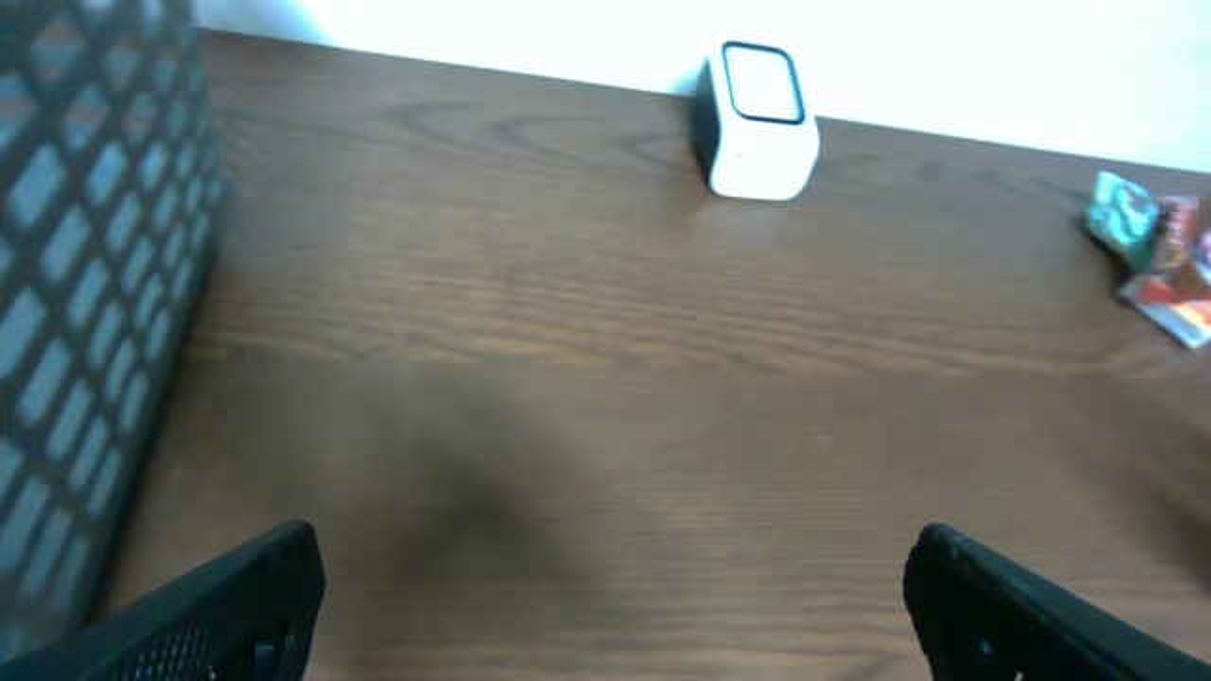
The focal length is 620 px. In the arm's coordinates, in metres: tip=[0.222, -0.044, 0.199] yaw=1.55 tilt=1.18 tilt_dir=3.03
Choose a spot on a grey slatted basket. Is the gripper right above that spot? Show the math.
Grey slatted basket: pixel (116, 188)
Going straight down, the gripper lands: below the image
Error right in the image ≈ -0.168 m
Error up in the image ≈ 0.150 m
Image right, in the arm's axes = (cos(yaw), sin(yaw)) = (cos(1.55), sin(1.55)) = (0.021, 1.000)
Image up, in the arm's axes = (-sin(yaw), cos(yaw)) = (-1.000, 0.021)
Move = error right * image right + error up * image up = -0.168 * (0.021, 1.000) + 0.150 * (-1.000, 0.021) = (-0.154, -0.165) m
New position = tip + move = (0.222, -0.044) + (-0.154, -0.165) = (0.068, -0.209) m
Distance to move = sqrt((-0.154)^2 + (-0.165)^2) = 0.226 m
Lined up (within 0.02 m)? 0.226 >= 0.02, so no
